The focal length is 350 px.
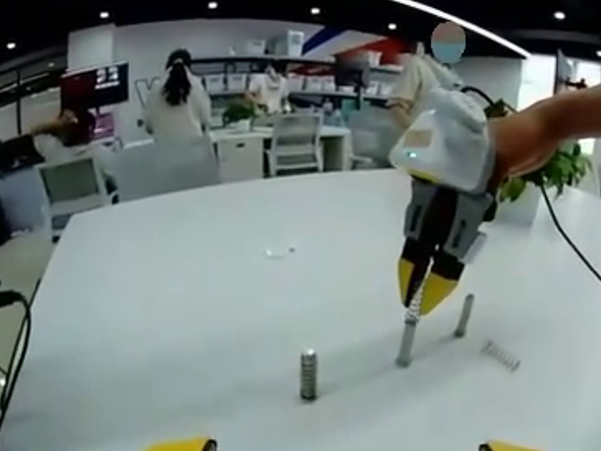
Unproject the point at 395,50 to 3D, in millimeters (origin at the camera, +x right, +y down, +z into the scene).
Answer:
(1683, -3496, 6055)

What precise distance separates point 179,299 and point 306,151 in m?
2.906

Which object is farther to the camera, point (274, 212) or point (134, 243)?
point (274, 212)

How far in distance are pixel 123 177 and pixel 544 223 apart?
4.687 ft

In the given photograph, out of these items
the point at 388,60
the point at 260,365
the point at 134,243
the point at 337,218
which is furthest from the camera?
the point at 388,60

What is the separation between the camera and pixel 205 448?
8.9 cm

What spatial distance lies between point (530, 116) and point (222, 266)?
502mm

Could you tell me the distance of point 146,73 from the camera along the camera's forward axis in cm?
500.3

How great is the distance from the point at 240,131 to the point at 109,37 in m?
3.605

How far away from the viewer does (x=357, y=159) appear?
2.435 m

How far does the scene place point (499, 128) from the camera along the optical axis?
275 mm

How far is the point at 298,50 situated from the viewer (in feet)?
17.997

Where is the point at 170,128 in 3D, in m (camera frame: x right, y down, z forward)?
(-0.946, -0.726, 2.354)

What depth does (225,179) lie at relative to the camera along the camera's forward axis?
10.032ft

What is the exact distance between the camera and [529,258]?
2.037 ft

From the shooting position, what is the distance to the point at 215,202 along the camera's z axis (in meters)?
0.974

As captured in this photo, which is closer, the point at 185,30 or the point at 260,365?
the point at 260,365

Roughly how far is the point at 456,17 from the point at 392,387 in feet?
19.469

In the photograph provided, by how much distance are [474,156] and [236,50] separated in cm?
602.5

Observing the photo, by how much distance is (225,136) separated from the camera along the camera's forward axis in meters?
3.112

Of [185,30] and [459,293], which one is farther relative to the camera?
[185,30]

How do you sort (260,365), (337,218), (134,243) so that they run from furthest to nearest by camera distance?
(337,218)
(134,243)
(260,365)

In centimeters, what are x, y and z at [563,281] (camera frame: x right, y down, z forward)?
(50.1, 8.9, 52.4)
